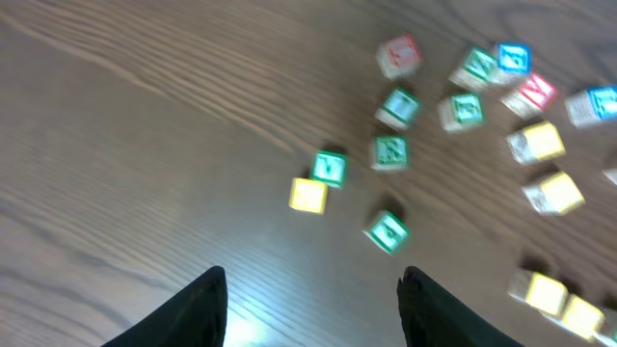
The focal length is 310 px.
The distance separating the plain yellow block @ <309, 191> from the fingertips is 215 millimeters.
